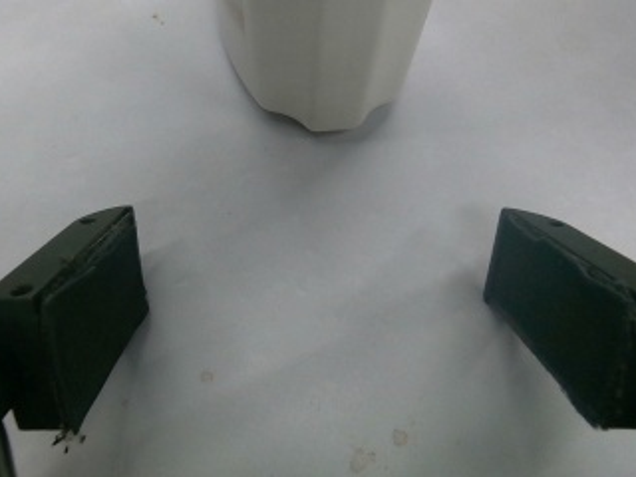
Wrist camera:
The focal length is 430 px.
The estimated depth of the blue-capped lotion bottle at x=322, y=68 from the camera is 0.101 m.
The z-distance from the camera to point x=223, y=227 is 0.108 m.
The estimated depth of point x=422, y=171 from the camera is 0.119 m.
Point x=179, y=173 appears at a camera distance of 0.113 m.
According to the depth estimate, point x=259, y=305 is 0.100 m from the camera.
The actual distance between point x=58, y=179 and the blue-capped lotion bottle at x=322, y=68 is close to 0.074 m.
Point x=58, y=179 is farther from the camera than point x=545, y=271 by 0.031 m.
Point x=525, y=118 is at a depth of 0.130 m.
